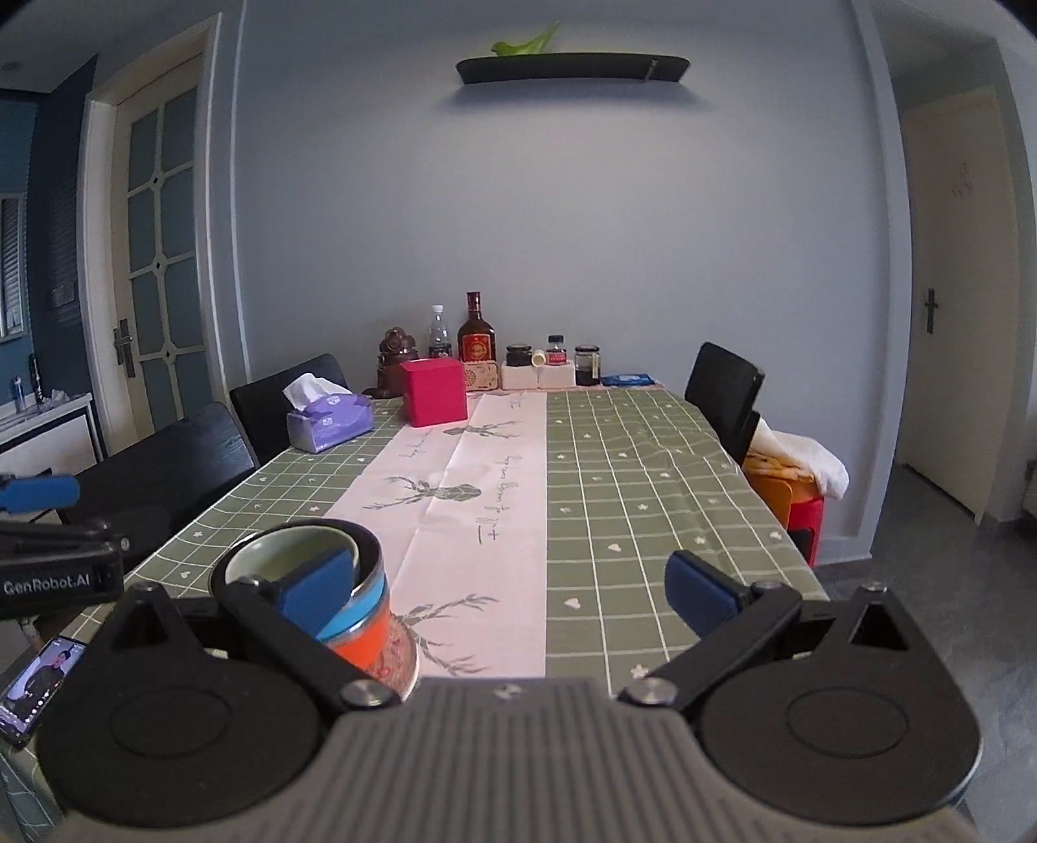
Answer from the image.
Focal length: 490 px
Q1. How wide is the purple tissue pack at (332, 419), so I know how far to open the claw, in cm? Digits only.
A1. 9.6

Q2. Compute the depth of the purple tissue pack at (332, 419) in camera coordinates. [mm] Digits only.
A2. 888

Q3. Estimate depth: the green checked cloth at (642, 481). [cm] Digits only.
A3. 68.5

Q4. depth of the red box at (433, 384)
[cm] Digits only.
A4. 98.0

